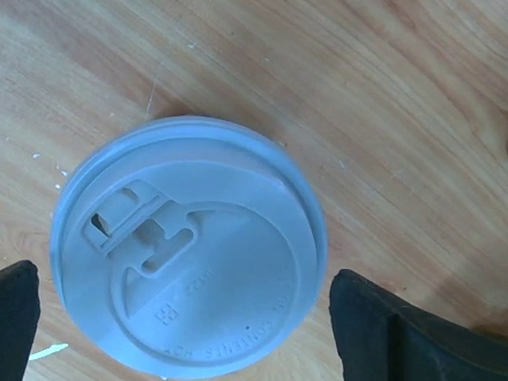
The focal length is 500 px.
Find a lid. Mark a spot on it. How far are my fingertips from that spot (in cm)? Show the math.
Where the fingertips would meet: pixel (183, 274), depth ≈ 14.9 cm
Lid: pixel (188, 229), depth ≈ 14.5 cm
Ahead = object depth − fingertip depth = 14.5 − 14.9 = -0.4 cm
Right of the fingertips ≈ 0.2 cm
Down from the fingertips ≈ -1.4 cm
Distance = √(ahead² + right² + down²) = √((-0.4)² + 0.2² + (-1.4)²) = 1.5 cm
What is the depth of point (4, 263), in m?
0.26
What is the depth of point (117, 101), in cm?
23.1
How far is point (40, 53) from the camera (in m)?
0.22
